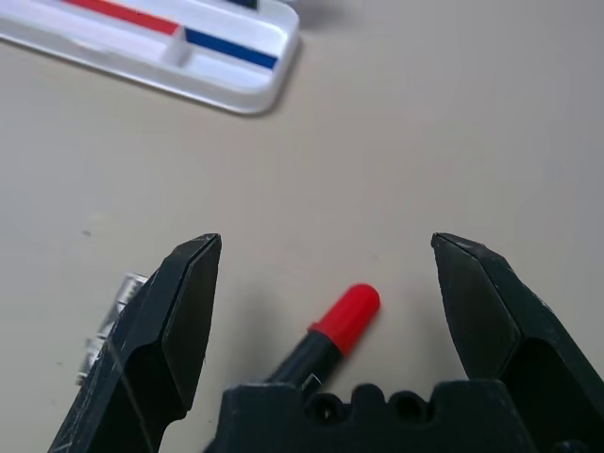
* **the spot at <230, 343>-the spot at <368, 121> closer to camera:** The spot at <230, 343>.
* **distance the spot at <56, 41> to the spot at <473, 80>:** 0.260 m.
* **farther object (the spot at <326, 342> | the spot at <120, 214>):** The spot at <120, 214>.
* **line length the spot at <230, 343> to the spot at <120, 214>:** 0.079 m.
